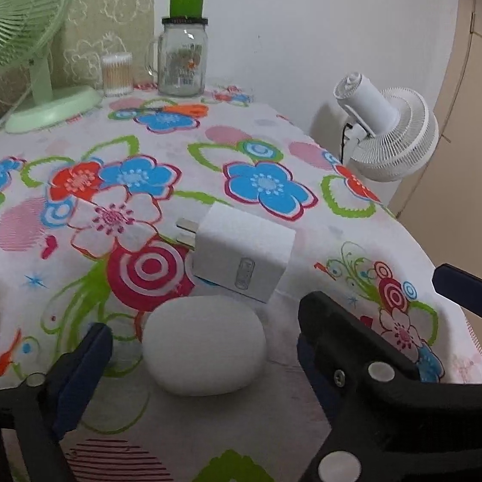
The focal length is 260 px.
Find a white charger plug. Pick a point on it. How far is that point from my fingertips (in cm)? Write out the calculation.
Where the fingertips would meet: at (202, 324), depth ~ 13.1 cm
White charger plug: at (241, 252), depth ~ 11.9 cm
Forward = object depth - fingertip depth = 11.9 - 13.1 = -1.2 cm
Right of the fingertips ~ 1.8 cm
Down from the fingertips ~ -3.6 cm
Total distance = sqrt(forward**2 + right**2 + down**2) = sqrt((-1.2)**2 + 1.8**2 + (-3.6)**2) = 4.2 cm
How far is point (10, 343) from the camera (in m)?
0.11
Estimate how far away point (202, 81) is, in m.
0.36
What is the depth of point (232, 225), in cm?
12.5
